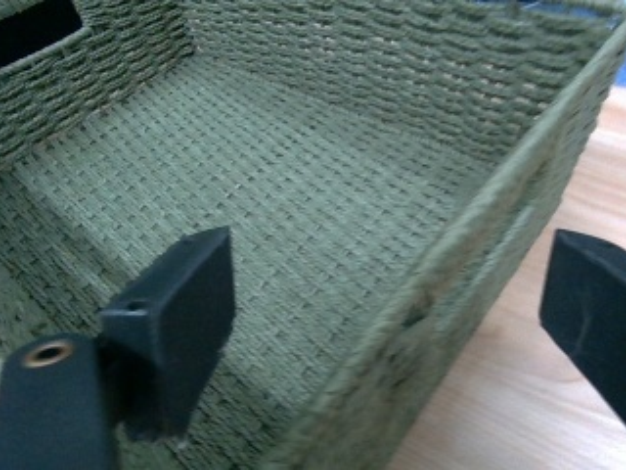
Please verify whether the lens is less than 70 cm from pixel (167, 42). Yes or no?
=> Yes
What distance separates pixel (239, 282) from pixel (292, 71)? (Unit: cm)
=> 20.5 cm
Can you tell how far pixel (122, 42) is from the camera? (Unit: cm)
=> 39.1 cm
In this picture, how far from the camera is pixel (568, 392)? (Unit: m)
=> 0.189 m
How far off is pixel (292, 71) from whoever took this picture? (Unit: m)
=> 0.371 m
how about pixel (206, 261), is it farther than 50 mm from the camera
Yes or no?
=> Yes
